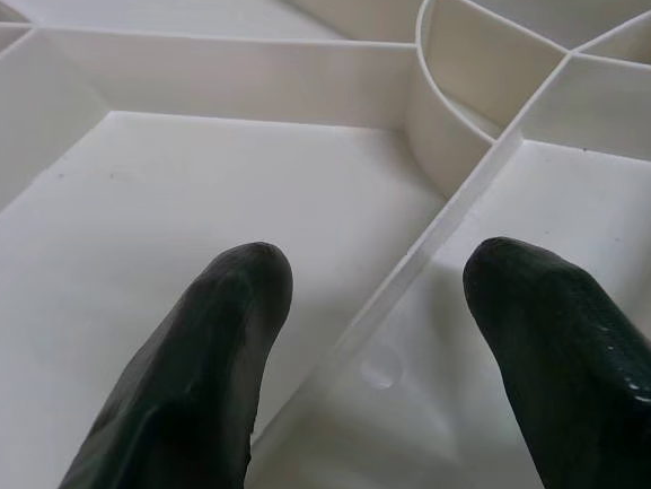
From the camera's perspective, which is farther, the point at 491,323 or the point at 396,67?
the point at 396,67

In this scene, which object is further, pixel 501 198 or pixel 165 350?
pixel 501 198

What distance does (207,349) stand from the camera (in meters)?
0.063

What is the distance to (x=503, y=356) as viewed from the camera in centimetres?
8.2

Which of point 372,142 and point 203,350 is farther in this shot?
point 372,142

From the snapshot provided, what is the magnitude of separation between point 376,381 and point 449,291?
0.029 m

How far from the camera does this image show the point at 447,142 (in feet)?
0.431

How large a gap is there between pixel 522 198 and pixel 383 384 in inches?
2.60

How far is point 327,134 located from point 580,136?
8.4 cm

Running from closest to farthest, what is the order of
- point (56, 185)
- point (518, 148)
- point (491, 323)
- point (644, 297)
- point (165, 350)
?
point (165, 350)
point (491, 323)
point (644, 297)
point (518, 148)
point (56, 185)

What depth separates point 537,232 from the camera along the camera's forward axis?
0.123m

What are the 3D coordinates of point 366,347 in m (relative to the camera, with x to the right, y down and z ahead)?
(0.010, 0.025, 0.112)

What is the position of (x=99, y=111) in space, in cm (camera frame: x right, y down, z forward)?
(-9.2, -5.5, 18.6)

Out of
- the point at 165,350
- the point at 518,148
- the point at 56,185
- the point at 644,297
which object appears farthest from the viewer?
the point at 56,185

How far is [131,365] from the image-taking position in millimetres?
65

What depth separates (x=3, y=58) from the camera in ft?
0.523

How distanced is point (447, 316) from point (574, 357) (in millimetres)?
53

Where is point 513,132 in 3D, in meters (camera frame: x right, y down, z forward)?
(0.056, -0.033, 0.132)

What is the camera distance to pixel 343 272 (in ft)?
0.454

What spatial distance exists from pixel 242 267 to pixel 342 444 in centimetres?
5.0

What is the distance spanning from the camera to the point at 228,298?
0.237ft

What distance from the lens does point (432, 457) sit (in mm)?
100
